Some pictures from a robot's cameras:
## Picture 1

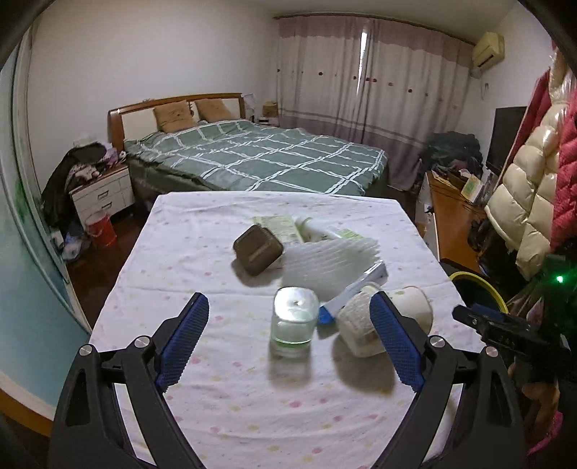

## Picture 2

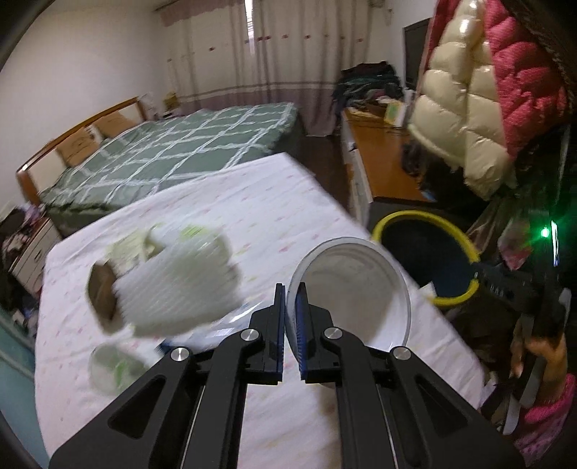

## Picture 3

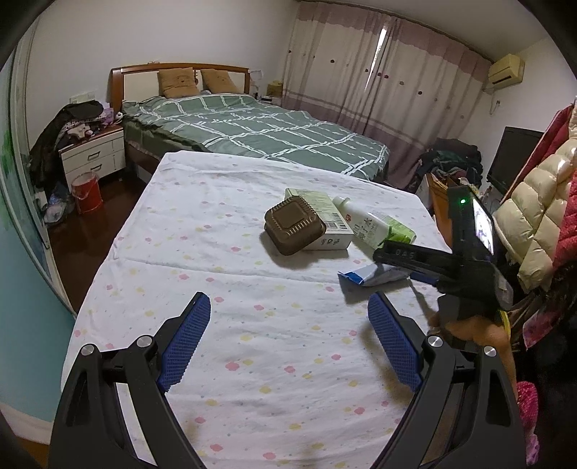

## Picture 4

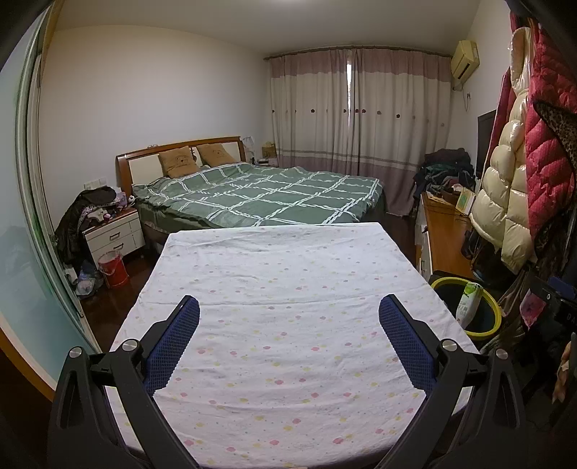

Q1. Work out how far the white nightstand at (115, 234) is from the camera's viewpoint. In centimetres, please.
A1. Around 155.1 cm.

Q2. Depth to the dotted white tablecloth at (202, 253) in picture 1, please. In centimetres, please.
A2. Around 37.2 cm.

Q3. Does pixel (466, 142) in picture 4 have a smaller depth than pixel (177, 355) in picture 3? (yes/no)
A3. No.

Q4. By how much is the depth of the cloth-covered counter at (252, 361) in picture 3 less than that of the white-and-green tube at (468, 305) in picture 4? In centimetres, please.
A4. 24.3 cm.

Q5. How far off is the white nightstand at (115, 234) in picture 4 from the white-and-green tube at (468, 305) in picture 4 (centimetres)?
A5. Around 231.1 cm.

